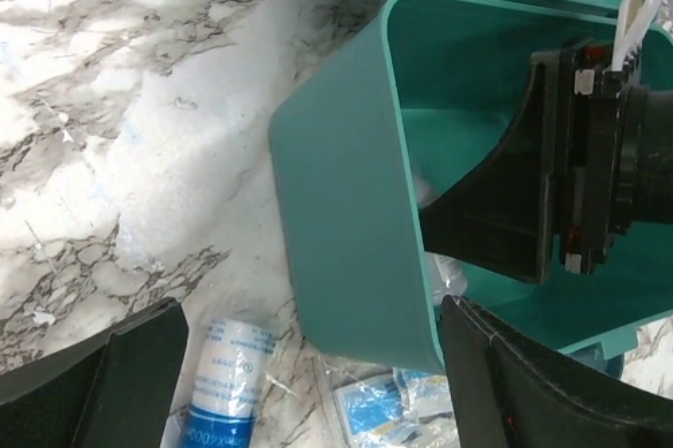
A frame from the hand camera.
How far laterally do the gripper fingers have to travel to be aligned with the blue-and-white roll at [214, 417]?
Roughly 4.8 centimeters left.
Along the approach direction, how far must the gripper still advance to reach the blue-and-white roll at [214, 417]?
About 1.1 centimeters.
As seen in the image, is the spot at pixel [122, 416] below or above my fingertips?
The spot at pixel [122, 416] appears below the fingertips in the image.
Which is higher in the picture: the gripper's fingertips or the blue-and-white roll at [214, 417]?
In the picture, the gripper's fingertips appear higher than the blue-and-white roll at [214, 417].
